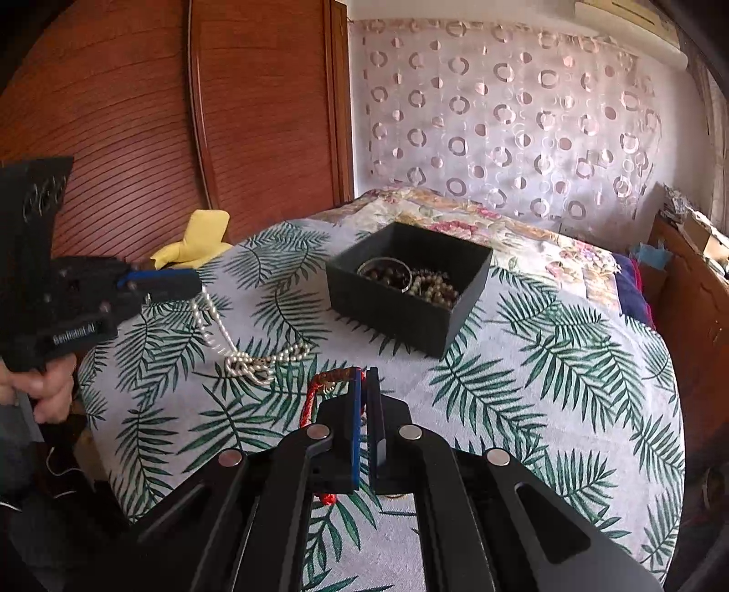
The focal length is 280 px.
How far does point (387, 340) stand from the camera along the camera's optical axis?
10.22 inches

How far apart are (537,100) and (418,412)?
2066 mm

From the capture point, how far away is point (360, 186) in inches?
92.01

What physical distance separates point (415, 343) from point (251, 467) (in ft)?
0.637

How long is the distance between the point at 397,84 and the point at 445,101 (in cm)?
40.0

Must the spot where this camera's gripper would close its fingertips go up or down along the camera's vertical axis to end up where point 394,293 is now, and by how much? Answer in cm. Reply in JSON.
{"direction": "up", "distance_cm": 4.8}

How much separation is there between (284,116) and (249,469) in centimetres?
122.3

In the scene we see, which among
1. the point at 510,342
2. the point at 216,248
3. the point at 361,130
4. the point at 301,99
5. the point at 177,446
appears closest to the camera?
the point at 177,446

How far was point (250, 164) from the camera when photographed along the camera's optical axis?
895 millimetres

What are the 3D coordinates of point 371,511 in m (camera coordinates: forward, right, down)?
(0.142, 0.005, 0.128)

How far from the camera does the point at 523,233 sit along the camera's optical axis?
3.660 feet

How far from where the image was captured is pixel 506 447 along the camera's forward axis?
0.166 metres

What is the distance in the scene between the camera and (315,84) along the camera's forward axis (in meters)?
0.956

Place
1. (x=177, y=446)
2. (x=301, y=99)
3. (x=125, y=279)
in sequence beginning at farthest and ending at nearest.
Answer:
(x=301, y=99), (x=177, y=446), (x=125, y=279)

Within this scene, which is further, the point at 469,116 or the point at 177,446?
the point at 469,116

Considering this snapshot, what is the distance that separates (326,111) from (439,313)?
51.54 inches

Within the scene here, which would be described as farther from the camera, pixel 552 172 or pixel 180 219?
pixel 552 172

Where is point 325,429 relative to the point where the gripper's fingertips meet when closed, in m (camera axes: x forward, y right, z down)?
(-0.050, -0.012, 0.001)

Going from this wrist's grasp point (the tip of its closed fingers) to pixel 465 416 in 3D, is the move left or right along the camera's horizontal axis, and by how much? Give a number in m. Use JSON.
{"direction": "right", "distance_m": 0.076}

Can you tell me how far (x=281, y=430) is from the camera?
190mm

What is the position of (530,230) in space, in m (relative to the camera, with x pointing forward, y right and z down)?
(1.138, 0.800, -0.371)

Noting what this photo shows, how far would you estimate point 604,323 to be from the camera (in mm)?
251

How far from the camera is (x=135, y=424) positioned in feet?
0.588

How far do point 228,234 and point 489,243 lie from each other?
1008 mm

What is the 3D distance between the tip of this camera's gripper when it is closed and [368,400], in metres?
0.034

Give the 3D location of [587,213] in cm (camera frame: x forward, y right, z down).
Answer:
(142.0, 157.2, -65.8)

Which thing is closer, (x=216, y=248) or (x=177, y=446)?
(x=177, y=446)
